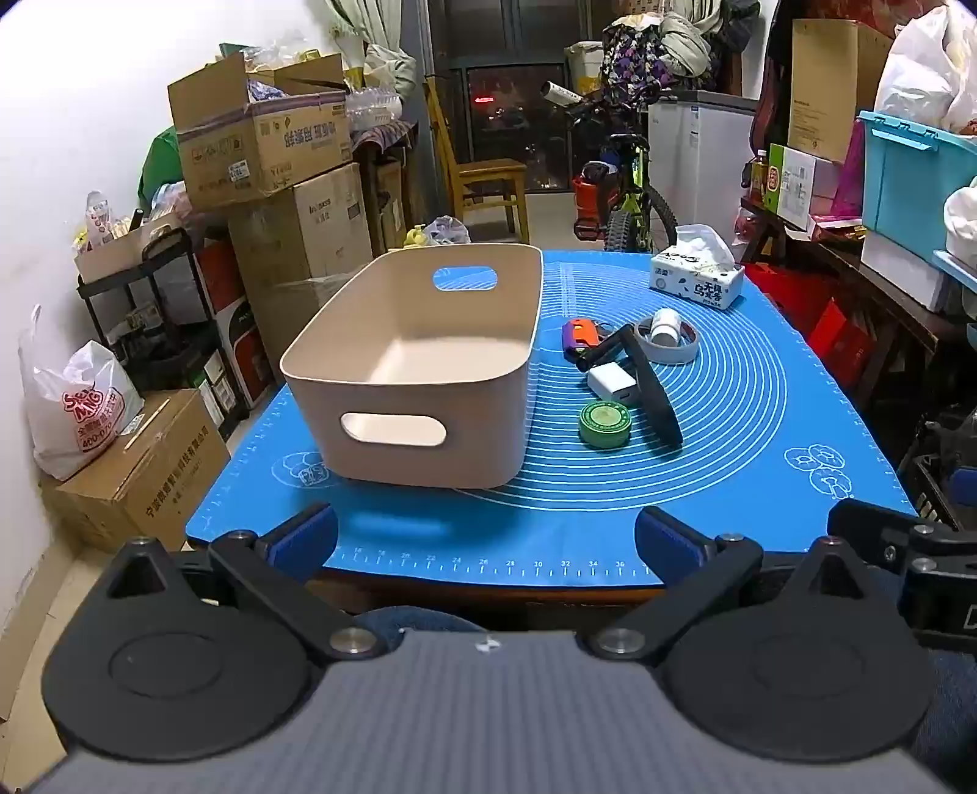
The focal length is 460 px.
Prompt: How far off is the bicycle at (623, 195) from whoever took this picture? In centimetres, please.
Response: Maybe 114.6 centimetres.

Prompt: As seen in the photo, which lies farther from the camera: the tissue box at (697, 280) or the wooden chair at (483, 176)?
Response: The more distant is the wooden chair.

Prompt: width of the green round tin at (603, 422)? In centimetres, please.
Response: Approximately 4.8 centimetres.

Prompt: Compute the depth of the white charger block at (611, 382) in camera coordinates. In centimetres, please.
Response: It's about 43.9 centimetres away.

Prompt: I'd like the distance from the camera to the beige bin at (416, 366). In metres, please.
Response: Roughly 0.532 metres from the viewpoint.

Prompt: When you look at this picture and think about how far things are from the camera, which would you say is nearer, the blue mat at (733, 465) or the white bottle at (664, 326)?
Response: Should be the blue mat.

